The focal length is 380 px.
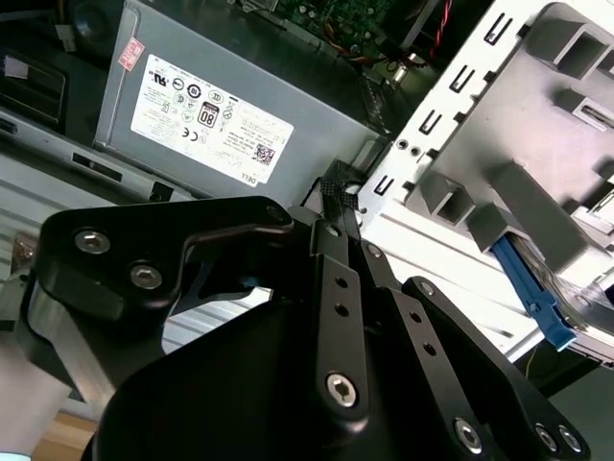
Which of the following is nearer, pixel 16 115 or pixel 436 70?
pixel 436 70

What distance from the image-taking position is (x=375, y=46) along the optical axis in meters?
0.295

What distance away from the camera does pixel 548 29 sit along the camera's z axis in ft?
0.945

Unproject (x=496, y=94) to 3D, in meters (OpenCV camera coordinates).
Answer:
(0.164, -0.115, 0.324)

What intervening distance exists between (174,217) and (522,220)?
30.4 cm

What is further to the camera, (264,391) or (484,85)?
(484,85)

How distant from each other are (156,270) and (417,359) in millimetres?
56

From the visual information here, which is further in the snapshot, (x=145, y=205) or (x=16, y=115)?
(x=16, y=115)

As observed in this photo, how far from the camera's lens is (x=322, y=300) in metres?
0.083

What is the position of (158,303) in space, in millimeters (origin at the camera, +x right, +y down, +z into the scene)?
(-27, 14, 69)

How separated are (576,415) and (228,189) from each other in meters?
2.062

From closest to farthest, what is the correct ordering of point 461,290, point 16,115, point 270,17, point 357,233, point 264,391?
point 264,391 → point 357,233 → point 16,115 → point 270,17 → point 461,290

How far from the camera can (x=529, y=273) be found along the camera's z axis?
31.4cm

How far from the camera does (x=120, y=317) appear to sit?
0.221ft

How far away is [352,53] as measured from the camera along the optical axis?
11.84 inches

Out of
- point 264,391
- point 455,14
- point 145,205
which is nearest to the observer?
point 264,391

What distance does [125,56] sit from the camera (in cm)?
18.0

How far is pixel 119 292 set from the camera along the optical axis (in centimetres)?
6.6

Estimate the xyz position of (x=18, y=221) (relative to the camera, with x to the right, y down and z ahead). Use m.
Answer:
(-0.331, -0.008, 0.433)

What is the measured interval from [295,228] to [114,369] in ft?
0.219

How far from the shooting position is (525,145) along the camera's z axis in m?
0.346

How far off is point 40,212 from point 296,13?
1.164 feet

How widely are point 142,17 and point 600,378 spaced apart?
81.08 inches
